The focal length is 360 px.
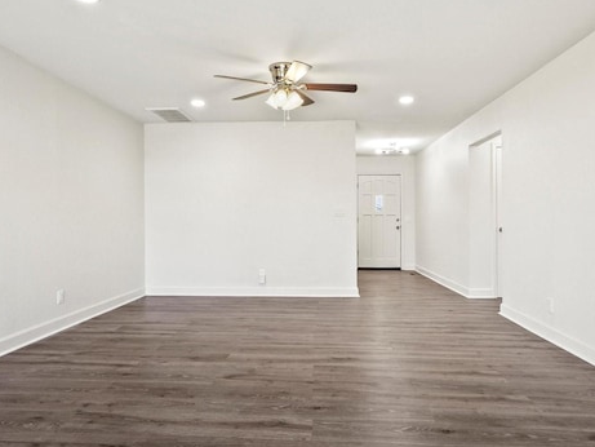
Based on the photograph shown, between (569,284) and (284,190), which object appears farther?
(284,190)

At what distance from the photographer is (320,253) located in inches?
201

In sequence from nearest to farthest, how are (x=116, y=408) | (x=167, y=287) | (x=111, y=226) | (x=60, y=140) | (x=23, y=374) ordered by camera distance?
(x=116, y=408), (x=23, y=374), (x=60, y=140), (x=111, y=226), (x=167, y=287)

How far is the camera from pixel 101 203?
420 cm

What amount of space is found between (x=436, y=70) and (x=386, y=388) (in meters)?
2.78

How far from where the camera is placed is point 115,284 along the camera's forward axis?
14.8 ft

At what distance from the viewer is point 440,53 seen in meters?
2.96

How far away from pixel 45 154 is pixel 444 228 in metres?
5.55

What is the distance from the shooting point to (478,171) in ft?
15.9

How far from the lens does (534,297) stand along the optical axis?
3.42 meters

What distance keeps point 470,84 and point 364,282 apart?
3734mm

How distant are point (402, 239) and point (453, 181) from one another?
270cm

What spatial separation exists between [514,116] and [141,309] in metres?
4.81

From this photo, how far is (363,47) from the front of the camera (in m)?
2.85

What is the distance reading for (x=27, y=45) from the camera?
2.86 metres

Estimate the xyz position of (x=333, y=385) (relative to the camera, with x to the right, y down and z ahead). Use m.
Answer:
(0.24, 1.06, 2.33)

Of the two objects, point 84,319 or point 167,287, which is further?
point 167,287

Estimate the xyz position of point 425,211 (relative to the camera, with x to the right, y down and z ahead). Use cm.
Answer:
(254, -25, 705)

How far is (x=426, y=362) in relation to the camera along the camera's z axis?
272cm

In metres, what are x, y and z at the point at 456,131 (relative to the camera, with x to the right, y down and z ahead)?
(2.41, -1.40, 5.37)

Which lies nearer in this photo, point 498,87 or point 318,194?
point 498,87

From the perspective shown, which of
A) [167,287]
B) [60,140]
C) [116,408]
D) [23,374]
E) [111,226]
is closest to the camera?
[116,408]

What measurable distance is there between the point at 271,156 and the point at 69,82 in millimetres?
2515
